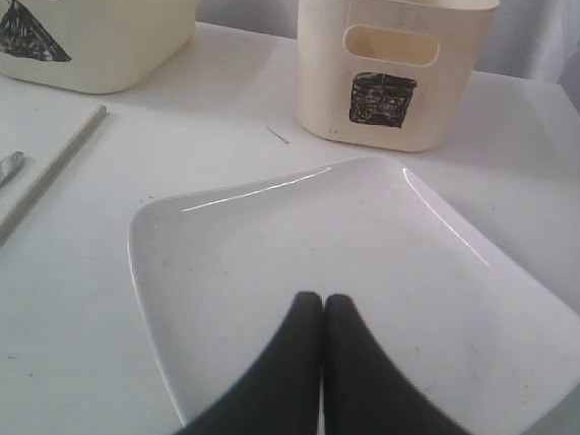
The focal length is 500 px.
Measure how far the square bin at pixel (392, 63) is from the gripper's fingertips. Answer in a sentence.
The square bin at pixel (392, 63) sits 12.2 in from the gripper's fingertips.
In the tool frame, what is the left/right and up/down move toward the triangle bin at pixel (91, 21)? Answer in a sentence.
The horizontal and vertical correction to target the triangle bin at pixel (91, 21) is 7.8 in left and 2.3 in up.
After going 20 in forward, am I still short of the plate at pixel (407, 246)? True or false?
False
What's the sideways correction so the jaws line up with the plate at pixel (407, 246)? Answer in a sentence.
The lateral move that lines the hand up with the plate at pixel (407, 246) is 2.5 in right.
Robot self-check: advance 10 in in gripper direction; still short of the triangle bin at pixel (91, 21)? True or false?
True
